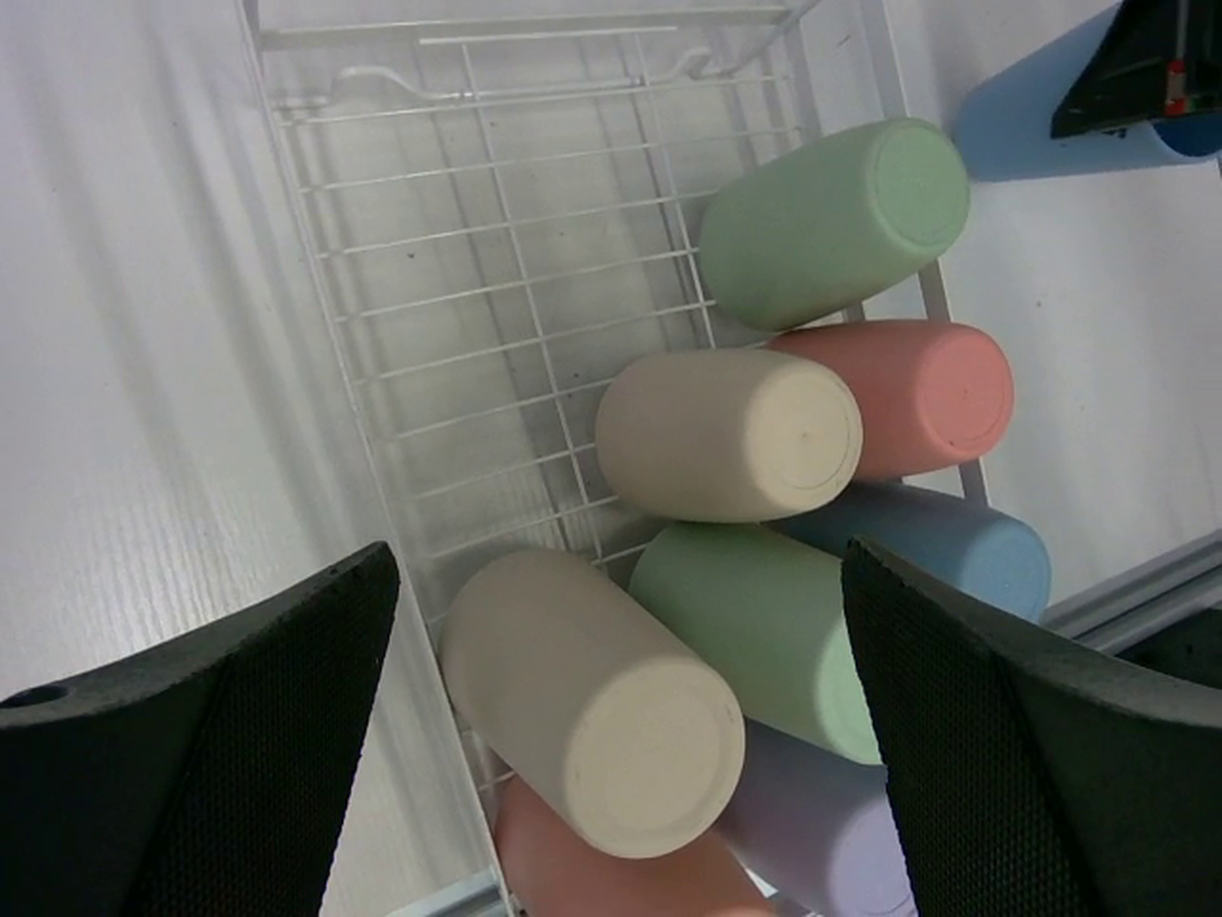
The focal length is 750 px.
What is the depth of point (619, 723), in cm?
21.3
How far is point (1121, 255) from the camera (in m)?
0.53
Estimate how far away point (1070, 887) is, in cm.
7.3
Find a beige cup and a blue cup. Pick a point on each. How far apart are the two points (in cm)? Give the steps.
Beige cup: at (579, 688), depth ≈ 21.7 cm
Blue cup: at (1003, 125), depth ≈ 42.1 cm
Gap in the image plane ≈ 34.4 cm
Depth gap = 42.1 − 21.7 = 20.4 cm
Total distance = √(gap in the image plane² + depth gap²) = √(34.4² + 20.4²) = 40.0 cm
